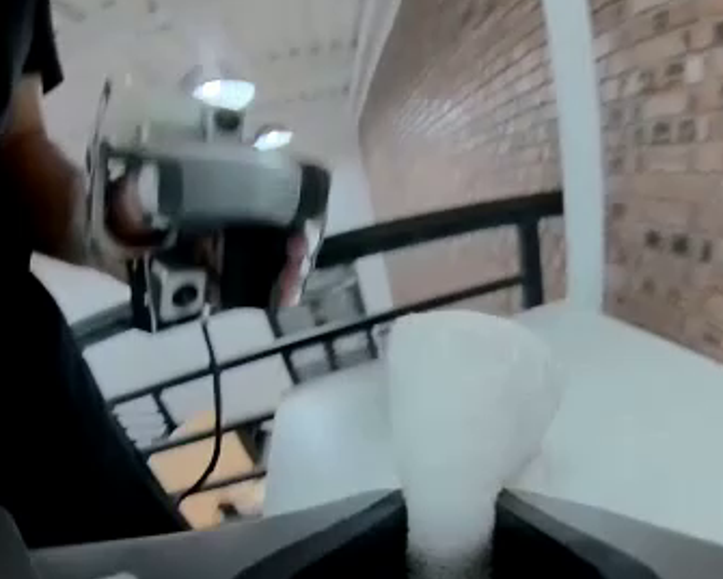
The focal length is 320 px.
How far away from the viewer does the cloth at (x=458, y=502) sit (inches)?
The camera is 3.4in from the cloth at (x=458, y=502).
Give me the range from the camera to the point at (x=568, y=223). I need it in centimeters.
It's 65.1cm away.
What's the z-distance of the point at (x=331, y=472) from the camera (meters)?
0.341m or so.
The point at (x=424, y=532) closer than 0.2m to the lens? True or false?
true
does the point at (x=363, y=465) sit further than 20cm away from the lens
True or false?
true
